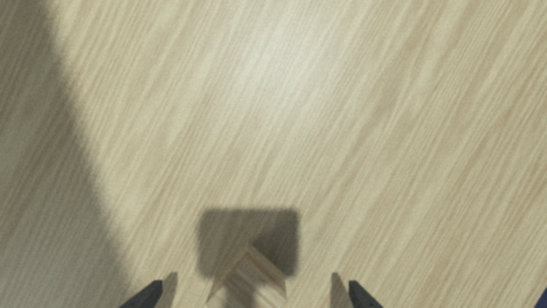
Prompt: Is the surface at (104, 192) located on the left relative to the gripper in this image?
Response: yep

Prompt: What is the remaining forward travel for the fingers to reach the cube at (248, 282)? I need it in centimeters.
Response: 0.9 cm

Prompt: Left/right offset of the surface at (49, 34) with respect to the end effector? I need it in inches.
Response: left by 5.2 in

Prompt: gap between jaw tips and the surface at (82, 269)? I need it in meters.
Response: 0.128 m

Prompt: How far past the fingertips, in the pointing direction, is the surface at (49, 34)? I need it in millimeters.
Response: 44 mm

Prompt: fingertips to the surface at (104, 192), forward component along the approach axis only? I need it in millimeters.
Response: 42 mm

